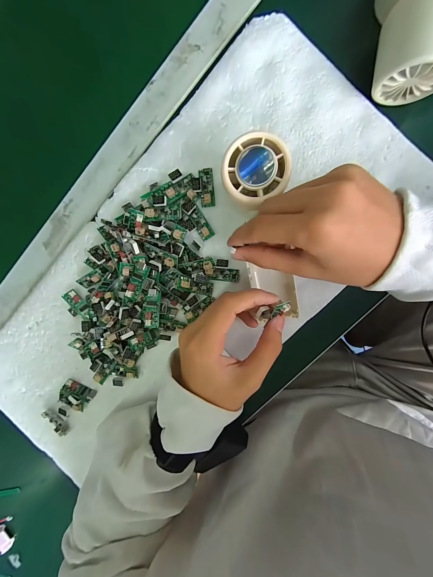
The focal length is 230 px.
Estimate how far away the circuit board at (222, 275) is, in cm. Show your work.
Edge pixels: (208, 276), (239, 279)
True span: about 3.4 cm
Span in the image = sqrt((239 - 208)^2 + (279 - 276)^2) = 31 px
Depth = focal length * true span / span in the image = 230 * 3.4 / 31 = 25.2 cm
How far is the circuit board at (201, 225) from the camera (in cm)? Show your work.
Edge pixels: (194, 206), (212, 236)
True span: about 3.7 cm
Span in the image = sqrt((212 - 194)^2 + (236 - 206)^2) = 35 px
Depth = focal length * true span / span in the image = 230 * 3.7 / 35 = 24.3 cm
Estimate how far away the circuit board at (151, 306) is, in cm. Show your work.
Edge pixels: (153, 288), (150, 329)
True span: about 4.2 cm
Span in the image = sqrt((153 - 150)^2 + (329 - 288)^2) = 41 px
Depth = focal length * true span / span in the image = 230 * 4.2 / 41 = 23.6 cm
